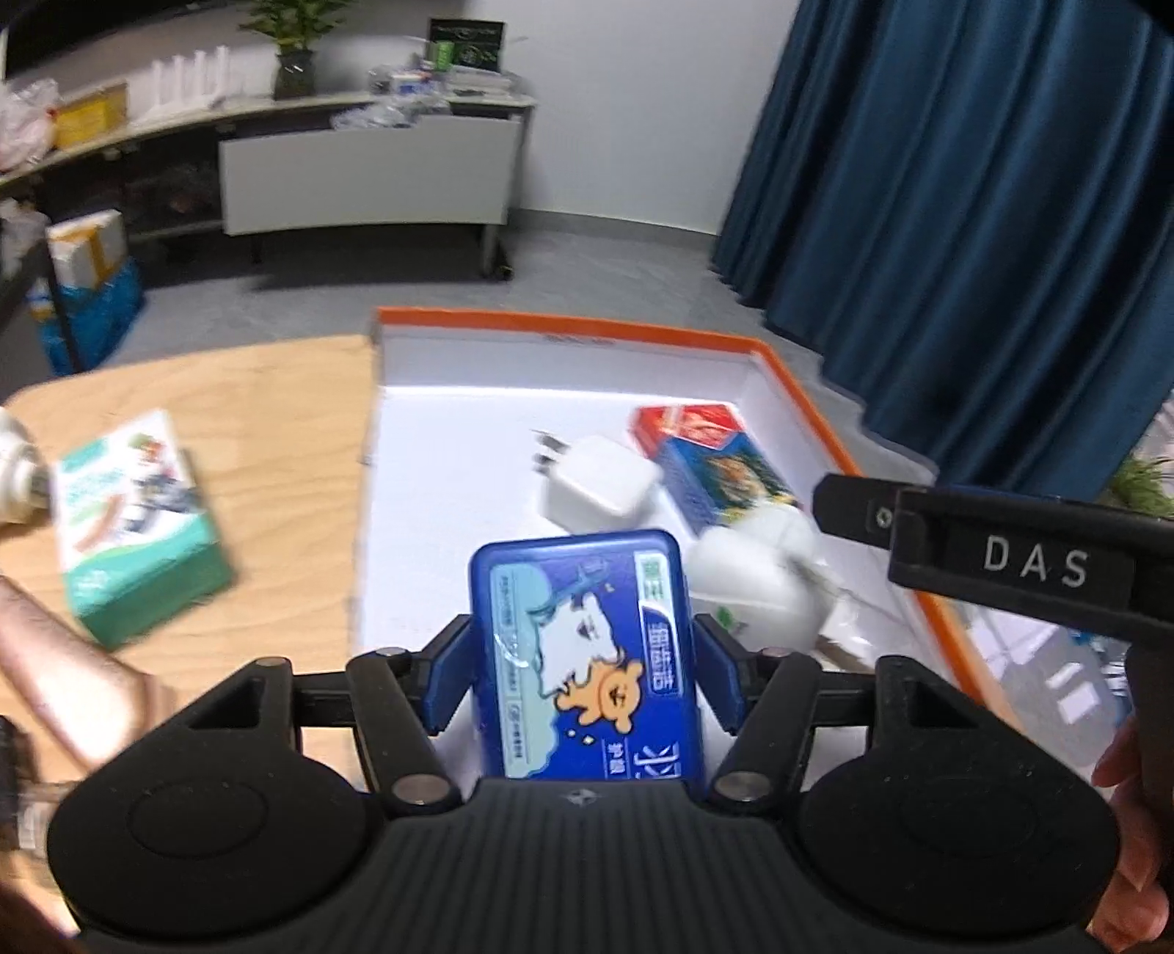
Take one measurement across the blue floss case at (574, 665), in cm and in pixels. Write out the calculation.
Actual span: about 5.3 cm
Edges: (478, 674), (693, 656)
Span in pixels = sqrt((693 - 478)^2 + (674 - 656)^2) = 216 px
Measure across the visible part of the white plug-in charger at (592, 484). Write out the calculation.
Actual span: about 4.7 cm
Edges: (546, 483), (656, 486)
Span in pixels = sqrt((656 - 546)^2 + (486 - 483)^2) = 110 px
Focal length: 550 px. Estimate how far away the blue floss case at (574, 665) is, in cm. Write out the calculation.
Distance = focal length * actual span / span in pixels = 550 * 5.3 / 216 = 13.5 cm
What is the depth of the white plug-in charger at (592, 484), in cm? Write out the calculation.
Distance = focal length * actual span / span in pixels = 550 * 4.7 / 110 = 23.5 cm
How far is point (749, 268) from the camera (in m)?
1.426
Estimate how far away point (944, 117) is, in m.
0.748
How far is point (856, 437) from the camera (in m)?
1.106
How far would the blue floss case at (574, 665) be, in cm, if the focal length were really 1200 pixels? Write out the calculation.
Distance = focal length * actual span / span in pixels = 1200 * 5.3 / 216 = 29.4 cm
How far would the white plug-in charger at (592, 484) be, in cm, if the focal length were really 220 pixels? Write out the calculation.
Distance = focal length * actual span / span in pixels = 220 * 4.7 / 110 = 9.4 cm
